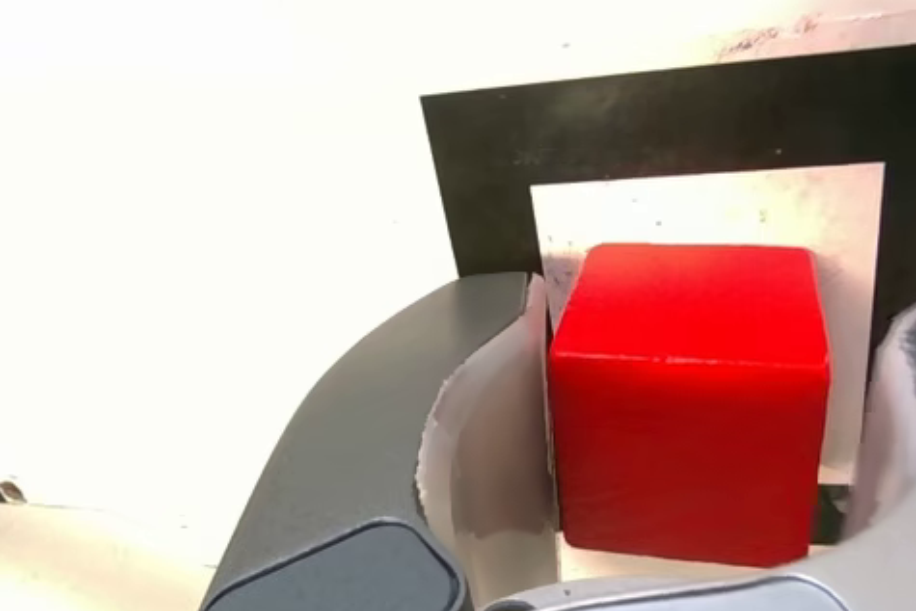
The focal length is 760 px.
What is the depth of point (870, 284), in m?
0.14
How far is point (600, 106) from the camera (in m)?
0.13
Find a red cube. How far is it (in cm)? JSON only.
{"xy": [687, 355], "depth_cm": 10.7}
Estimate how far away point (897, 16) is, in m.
0.11
